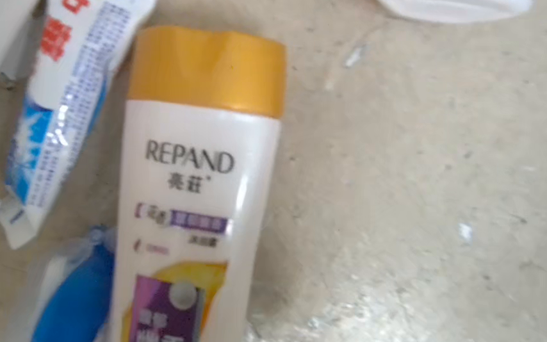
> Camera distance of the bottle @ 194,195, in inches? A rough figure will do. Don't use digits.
Four inches
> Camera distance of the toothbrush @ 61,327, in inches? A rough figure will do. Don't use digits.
Four inches
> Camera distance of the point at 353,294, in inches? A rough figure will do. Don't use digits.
Five inches
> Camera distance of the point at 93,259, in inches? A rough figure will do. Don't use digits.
Five inches
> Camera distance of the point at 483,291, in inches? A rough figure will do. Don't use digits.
Six inches
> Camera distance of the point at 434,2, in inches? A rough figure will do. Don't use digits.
Five inches
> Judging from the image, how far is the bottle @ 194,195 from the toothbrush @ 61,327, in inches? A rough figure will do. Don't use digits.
Two inches
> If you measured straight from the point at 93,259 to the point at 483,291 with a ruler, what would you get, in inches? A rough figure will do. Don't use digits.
Five inches
